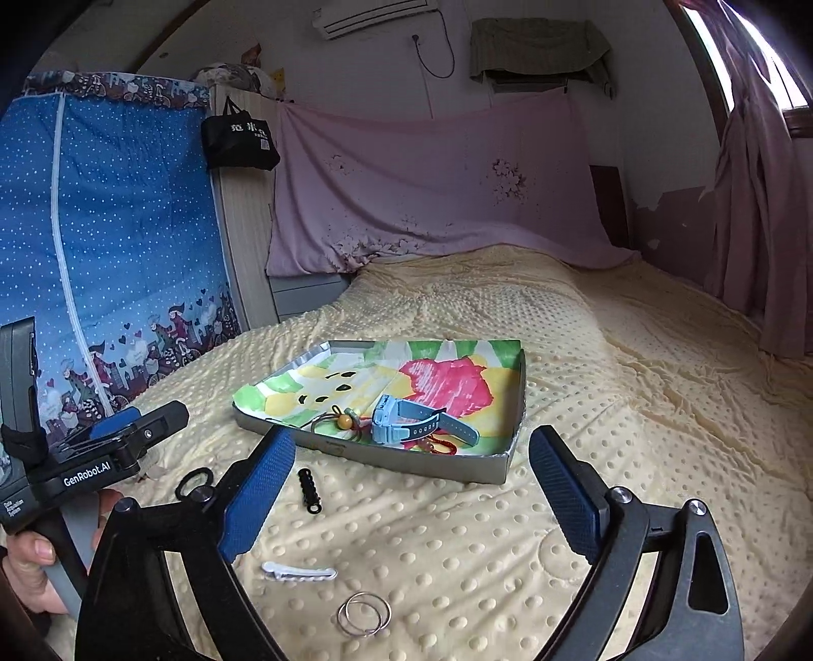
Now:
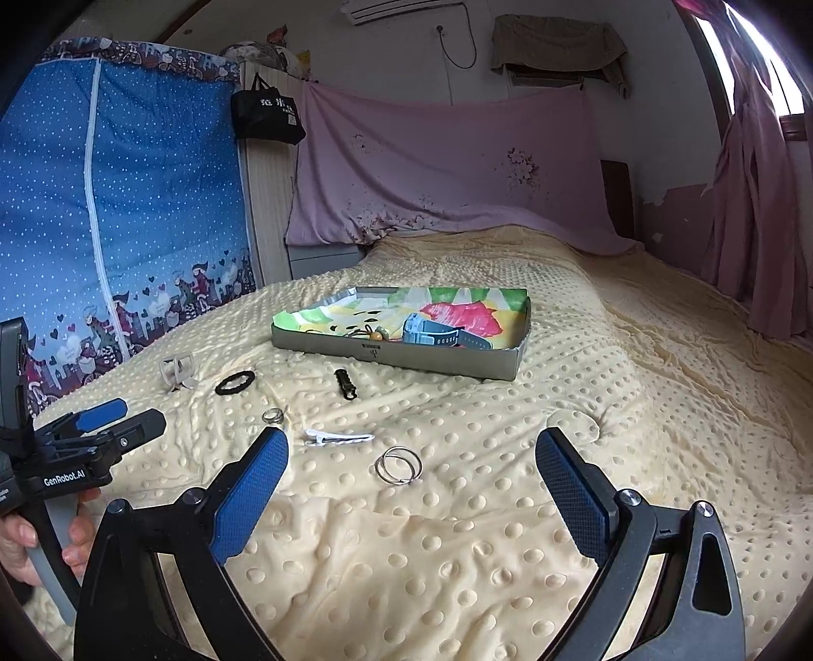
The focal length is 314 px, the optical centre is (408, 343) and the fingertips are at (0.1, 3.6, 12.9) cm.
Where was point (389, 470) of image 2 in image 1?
[353, 619]
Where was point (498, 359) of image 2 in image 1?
[485, 463]
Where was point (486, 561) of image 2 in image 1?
out of view
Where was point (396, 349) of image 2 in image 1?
[364, 450]
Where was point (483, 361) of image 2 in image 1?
[467, 466]
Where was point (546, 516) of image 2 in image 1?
out of view
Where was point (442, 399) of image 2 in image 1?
[417, 516]
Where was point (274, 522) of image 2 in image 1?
out of view
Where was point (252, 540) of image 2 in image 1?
out of view
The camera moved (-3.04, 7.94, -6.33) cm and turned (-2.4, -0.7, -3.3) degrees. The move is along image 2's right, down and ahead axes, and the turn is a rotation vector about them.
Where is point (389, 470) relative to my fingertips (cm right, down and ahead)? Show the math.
Same point in image 1: (353, 619)
Lens distortion: too large to triangulate
Estimated depth ≈ 21.0 cm
Right of the camera ≈ -1.4 cm
Down from the camera ≈ 9.0 cm
From the fingertips = (right, down, depth) - fingertips = (-1.4, 9.0, 21.0) - (0.1, 3.6, 12.9) = (-1.5, 5.4, 8.1) cm
Would closing now pinch that exact spot? no
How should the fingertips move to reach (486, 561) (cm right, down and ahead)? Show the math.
Same point in image 1: out of view, so can't triangulate
Estimated depth ≈ 13.9 cm
Right of the camera ≈ 4.3 cm
Down from the camera ≈ 12.1 cm
From the fingertips = (right, down, depth) - fingertips = (4.3, 12.1, 13.9) - (0.1, 3.6, 12.9) = (4.2, 8.5, 1.0) cm
Would closing now pinch that exact spot? no
